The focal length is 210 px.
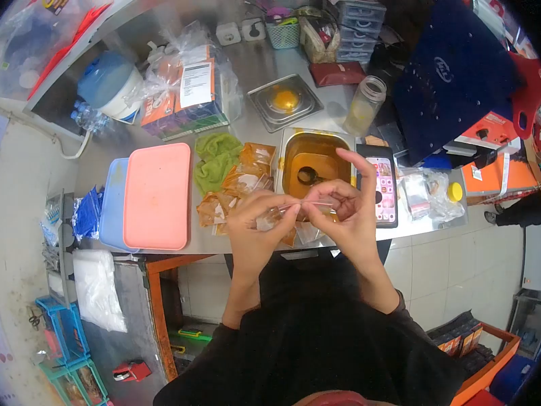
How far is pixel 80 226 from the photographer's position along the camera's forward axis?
1.792ft

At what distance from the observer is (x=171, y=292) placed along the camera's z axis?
1159mm

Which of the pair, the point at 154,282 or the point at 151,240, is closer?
the point at 151,240

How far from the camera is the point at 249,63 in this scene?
0.692m

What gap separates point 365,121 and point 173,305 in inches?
57.11

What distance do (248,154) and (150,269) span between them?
46.4 centimetres

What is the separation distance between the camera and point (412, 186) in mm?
465

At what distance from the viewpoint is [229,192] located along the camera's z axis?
1.667 ft

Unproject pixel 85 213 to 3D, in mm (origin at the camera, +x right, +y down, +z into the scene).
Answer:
(-694, 33, 552)

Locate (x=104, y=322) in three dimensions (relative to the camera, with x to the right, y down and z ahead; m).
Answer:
(-0.589, 0.431, 0.470)

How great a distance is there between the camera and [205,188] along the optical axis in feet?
1.667

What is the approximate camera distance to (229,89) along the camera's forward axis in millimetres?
562

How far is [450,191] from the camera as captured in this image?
1.451ft

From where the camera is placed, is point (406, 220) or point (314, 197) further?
point (406, 220)

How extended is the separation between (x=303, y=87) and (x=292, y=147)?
240mm

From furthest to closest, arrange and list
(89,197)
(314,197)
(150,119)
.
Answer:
1. (89,197)
2. (150,119)
3. (314,197)

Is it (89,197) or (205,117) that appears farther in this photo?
(89,197)

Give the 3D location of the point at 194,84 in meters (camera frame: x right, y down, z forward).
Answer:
(-0.183, -0.296, 0.431)

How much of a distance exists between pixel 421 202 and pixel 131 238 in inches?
32.74

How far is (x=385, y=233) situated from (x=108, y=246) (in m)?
0.893

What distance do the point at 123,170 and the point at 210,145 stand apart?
0.363 metres

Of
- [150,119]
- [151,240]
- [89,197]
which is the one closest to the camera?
[150,119]

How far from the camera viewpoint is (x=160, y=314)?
0.548 meters
